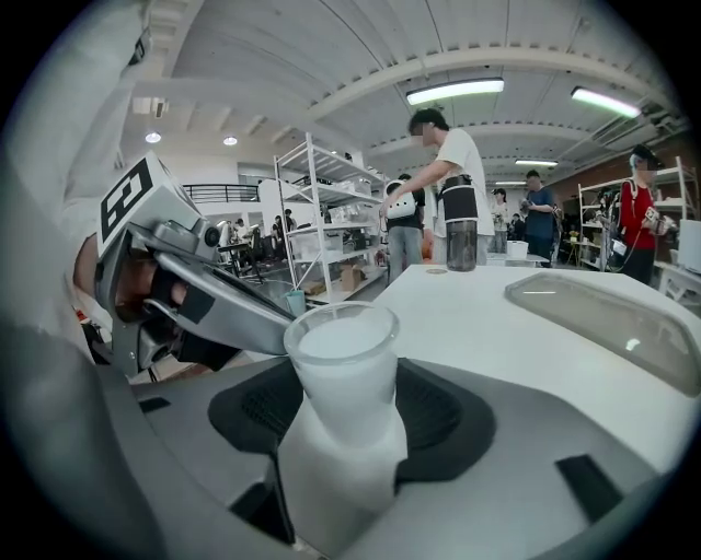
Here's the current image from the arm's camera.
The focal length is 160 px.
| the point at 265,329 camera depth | 9 cm |
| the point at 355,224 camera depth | 214 cm |
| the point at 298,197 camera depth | 186 cm |
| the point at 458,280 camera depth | 34 cm |
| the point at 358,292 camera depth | 255 cm |
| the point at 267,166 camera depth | 687 cm |
